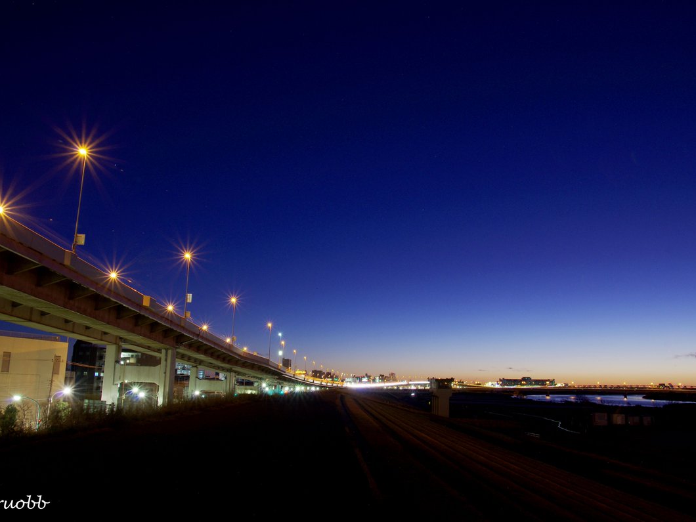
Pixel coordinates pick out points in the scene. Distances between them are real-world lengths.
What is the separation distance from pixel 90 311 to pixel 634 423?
55760 millimetres

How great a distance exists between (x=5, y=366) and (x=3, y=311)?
741 inches

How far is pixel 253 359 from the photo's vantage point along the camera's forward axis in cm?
7554

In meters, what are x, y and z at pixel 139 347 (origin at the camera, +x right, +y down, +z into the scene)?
(-23.12, 9.54, 53.85)

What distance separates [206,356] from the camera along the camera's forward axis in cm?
5984

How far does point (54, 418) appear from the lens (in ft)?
68.1

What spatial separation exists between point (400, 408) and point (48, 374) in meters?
47.3

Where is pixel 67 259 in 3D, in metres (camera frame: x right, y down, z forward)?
(-13.53, -0.07, 23.42)

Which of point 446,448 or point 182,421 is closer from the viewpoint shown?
point 446,448

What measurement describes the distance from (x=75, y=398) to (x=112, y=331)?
3035cm

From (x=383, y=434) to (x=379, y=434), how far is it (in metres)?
0.44

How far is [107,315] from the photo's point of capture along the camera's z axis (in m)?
31.0

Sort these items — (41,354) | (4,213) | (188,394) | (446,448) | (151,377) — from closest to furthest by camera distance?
(4,213)
(446,448)
(41,354)
(151,377)
(188,394)

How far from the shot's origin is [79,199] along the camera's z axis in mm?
26525

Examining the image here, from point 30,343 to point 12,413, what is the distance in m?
29.6

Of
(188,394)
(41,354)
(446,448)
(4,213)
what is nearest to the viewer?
(4,213)

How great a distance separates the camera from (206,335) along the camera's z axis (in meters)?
50.7

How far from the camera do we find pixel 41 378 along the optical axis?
1745 inches

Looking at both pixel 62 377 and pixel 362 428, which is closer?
pixel 362 428

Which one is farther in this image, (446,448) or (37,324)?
(37,324)

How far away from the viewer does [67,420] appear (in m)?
21.3

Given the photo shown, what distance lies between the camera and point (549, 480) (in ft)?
54.2

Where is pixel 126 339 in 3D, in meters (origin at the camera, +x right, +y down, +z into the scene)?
(-19.97, 7.10, 43.77)
